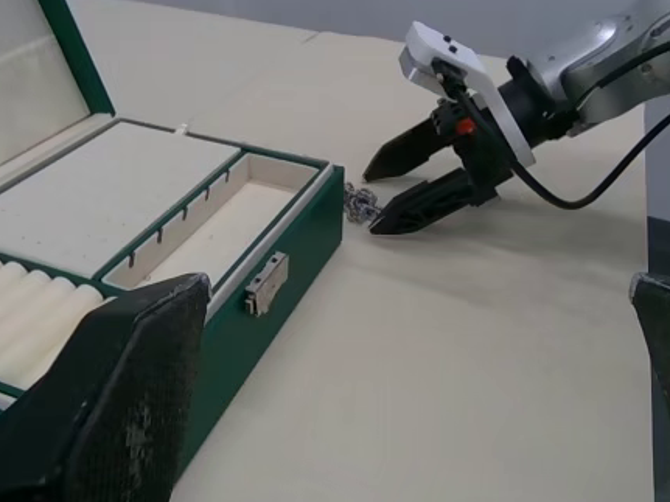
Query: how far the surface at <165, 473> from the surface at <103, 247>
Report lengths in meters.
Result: 0.237
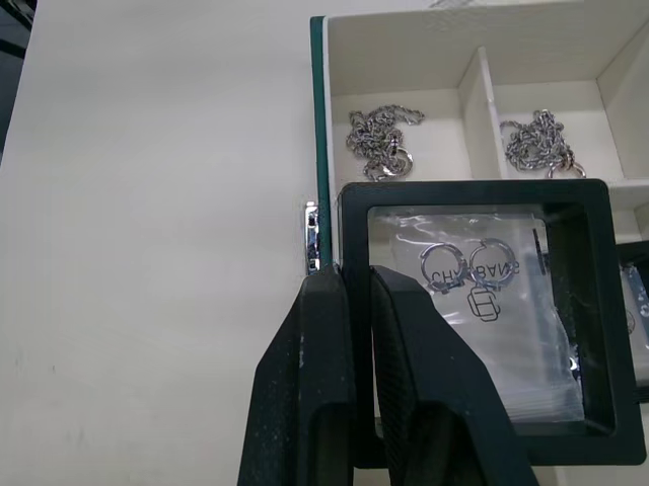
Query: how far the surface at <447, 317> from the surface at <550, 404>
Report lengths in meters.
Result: 0.032
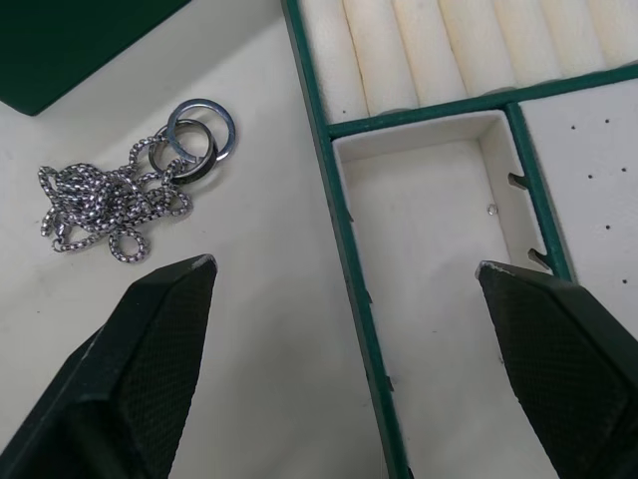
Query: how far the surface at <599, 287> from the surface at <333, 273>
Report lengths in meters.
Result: 0.072
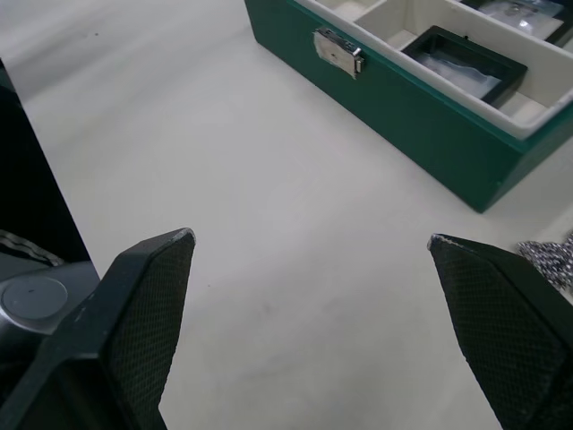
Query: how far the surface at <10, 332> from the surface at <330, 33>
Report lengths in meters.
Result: 0.351
